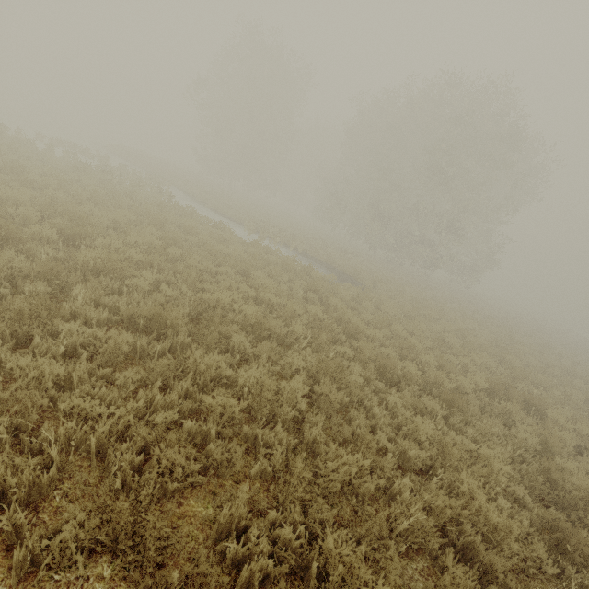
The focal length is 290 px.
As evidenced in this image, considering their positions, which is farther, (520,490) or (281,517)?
(520,490)

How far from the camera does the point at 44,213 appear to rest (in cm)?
797

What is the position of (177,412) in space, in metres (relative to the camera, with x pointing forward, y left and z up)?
(3.88, 1.55, -1.56)

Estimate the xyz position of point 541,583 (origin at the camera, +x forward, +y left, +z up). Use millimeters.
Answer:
(3850, -3230, -3771)

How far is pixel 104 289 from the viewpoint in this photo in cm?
598

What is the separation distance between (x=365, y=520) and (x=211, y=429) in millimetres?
2144

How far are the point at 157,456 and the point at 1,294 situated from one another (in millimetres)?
3936

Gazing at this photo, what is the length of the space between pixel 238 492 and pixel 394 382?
5.07 m

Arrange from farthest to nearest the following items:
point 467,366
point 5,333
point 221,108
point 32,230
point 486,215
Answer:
point 221,108 → point 486,215 → point 467,366 → point 32,230 → point 5,333

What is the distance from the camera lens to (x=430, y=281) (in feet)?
95.3

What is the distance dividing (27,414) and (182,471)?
66.1 inches

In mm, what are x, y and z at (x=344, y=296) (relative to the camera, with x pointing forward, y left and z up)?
(11570, -1971, -90)

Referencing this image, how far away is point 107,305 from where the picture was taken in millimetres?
5465

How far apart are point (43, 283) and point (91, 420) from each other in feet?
9.62

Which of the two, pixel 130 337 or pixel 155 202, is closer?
pixel 130 337

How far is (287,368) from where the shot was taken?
18.9 ft

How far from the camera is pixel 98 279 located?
5973 millimetres

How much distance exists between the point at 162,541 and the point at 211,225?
1363 centimetres

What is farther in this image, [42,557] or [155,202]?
[155,202]

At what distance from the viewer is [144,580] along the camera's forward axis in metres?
2.16

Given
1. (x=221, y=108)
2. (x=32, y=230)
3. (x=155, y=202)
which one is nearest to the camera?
(x=32, y=230)
